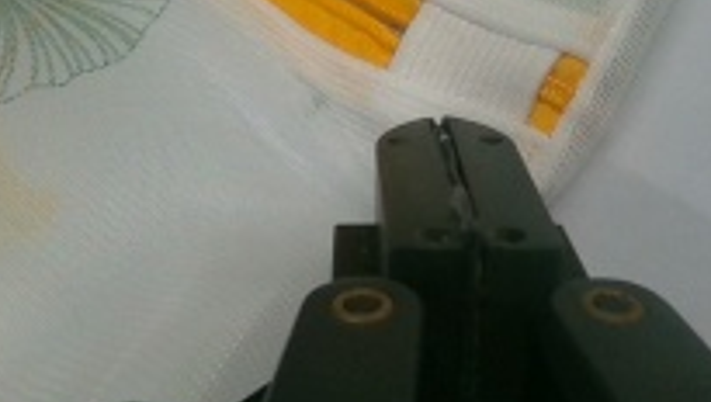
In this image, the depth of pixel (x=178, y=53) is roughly 13.5 centimeters.
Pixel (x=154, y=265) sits 11.2 centimeters from the camera.
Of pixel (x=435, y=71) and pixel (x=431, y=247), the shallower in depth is pixel (x=431, y=247).
